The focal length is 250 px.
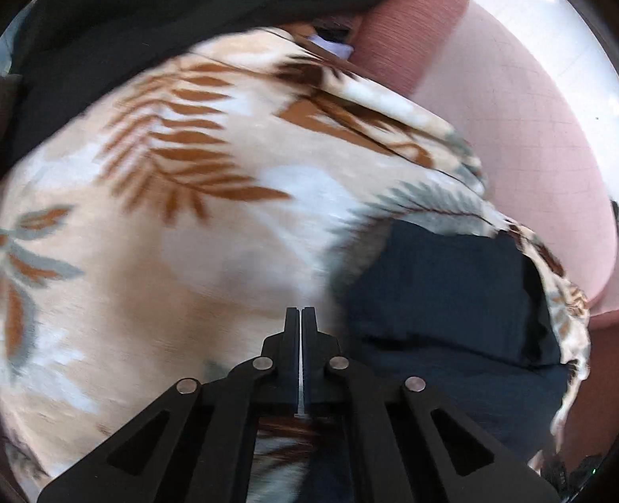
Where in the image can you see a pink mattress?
(522,142)

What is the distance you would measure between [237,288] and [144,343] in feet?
0.205

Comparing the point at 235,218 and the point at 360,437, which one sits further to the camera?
the point at 235,218

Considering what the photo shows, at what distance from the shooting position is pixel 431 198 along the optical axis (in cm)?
21.3

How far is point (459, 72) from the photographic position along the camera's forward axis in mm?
174

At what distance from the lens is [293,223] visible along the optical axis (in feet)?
0.486

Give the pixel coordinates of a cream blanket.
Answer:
[160,214]

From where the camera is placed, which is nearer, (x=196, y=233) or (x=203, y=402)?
(x=203, y=402)

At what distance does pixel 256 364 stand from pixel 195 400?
2.6cm

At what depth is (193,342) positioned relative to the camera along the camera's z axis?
0.113m

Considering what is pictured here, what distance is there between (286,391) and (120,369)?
98 millimetres

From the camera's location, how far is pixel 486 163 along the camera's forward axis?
0.768 ft

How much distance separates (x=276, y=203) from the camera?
5.78 inches

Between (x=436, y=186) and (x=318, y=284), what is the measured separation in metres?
0.169

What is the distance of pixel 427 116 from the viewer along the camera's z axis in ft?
0.622

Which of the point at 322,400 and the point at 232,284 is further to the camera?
the point at 232,284

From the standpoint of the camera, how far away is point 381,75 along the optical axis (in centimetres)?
21.6

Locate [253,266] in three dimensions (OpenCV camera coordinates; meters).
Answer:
(-0.031, 0.008, 0.134)

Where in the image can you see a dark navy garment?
(442, 293)

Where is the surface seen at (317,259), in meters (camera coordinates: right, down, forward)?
(0.005, 0.005, 0.151)
